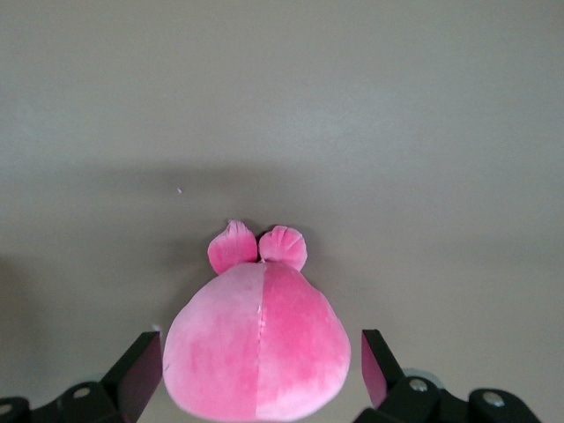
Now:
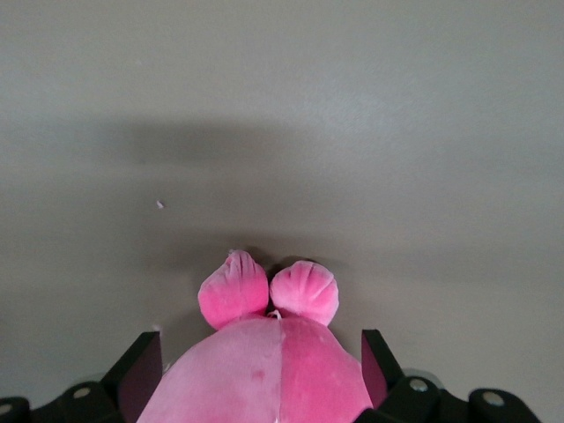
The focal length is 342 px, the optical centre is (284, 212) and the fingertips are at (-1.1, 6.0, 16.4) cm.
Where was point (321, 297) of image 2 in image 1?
[292, 248]
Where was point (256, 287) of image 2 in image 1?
[248, 244]
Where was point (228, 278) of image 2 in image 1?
[228, 238]
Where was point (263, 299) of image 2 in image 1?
[253, 252]
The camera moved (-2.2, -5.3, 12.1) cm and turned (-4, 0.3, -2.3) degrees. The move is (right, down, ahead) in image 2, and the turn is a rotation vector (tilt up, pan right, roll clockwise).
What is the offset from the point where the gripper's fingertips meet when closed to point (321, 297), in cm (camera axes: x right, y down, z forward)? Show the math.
In image 1: (292, 248)
Lens distortion: small
With the camera's turn undone = (292, 248) rotated by (4, -0.3, 2.3) degrees = (289, 224)
Parallax in y = 224 - 297 = -73 px
Pixels from centre = 224 - 212 = 12 px
Depth = (focal length × move down - pixels from centre × move ahead) / parallax = (342 × (-5.3) - 12 × 12.1) / (-73) = (-1812.6 - 145.2) / (-73) = -1957.8 / (-73) = 26.8 cm
Right of the camera = (x - centre x) × depth / focal length = (321 - 284) × 26.8 / 342 = 2.9 cm
Down from the camera = (y - centre y) × depth / focal length = (297 - 212) × 26.8 / 342 = 6.7 cm
Offset = (right, down, depth) - fingertips = (2.9, 6.7, 26.8) - (-1.1, 6.0, 16.4) = (4.0, 0.7, 10.4) cm
Between the fingers? no
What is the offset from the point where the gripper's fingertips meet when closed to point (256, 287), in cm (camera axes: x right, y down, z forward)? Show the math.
In image 1: (248, 244)
Lens distortion: small
With the camera's turn undone = (248, 244) rotated by (4, -0.3, 2.3) degrees = (246, 219)
Parallax in y = 219 - 287 = -68 px
Pixels from centre = 219 - 212 = 7 px
Depth = (focal length × move down - pixels from centre × move ahead) / parallax = (342 × (-5.3) - 7 × 12.1) / (-68) = (-1812.6 - 84.7) / (-68) = -1897.3 / (-68) = 27.9 cm
Right of the camera = (x - centre x) × depth / focal length = (256 - 284) × 27.9 / 342 = -2.3 cm
Down from the camera = (y - centre y) × depth / focal length = (287 - 212) × 27.9 / 342 = 6.1 cm
Offset = (right, down, depth) - fingertips = (-2.3, 6.1, 27.9) - (-1.1, 6.0, 16.4) = (-1.2, 0.1, 11.5) cm
Between the fingers? no
